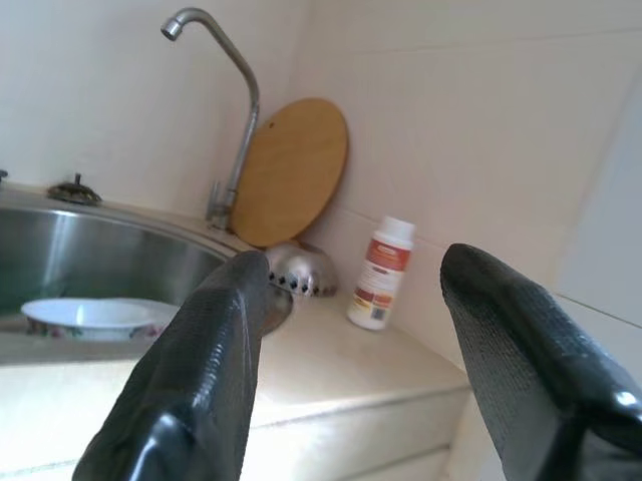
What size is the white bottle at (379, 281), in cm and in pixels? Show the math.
Actual size ≈ 13.2 cm
Edges: (364, 328), (399, 219)
Size in pixels = √((399 − 364)² + (328 − 219)²) = 114 px
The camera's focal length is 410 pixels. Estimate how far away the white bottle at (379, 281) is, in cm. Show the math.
Distance = focal length × actual size ÷ size in pixels = 410 × 13.2 ÷ 114 = 47.5 cm
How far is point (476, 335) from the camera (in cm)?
8.2
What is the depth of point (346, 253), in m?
0.612
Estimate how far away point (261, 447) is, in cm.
24.3
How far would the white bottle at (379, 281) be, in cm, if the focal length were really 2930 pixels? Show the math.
Distance = focal length × actual size ÷ size in pixels = 2930 × 13.2 ÷ 114 = 339.3 cm
